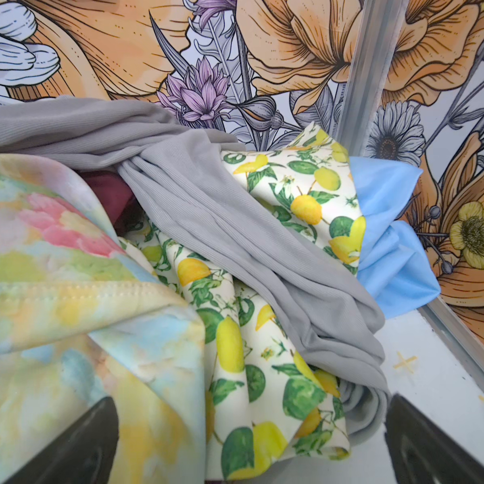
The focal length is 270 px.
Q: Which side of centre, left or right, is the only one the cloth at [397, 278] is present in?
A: Right
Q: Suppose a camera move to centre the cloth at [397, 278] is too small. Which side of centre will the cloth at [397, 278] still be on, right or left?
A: Right
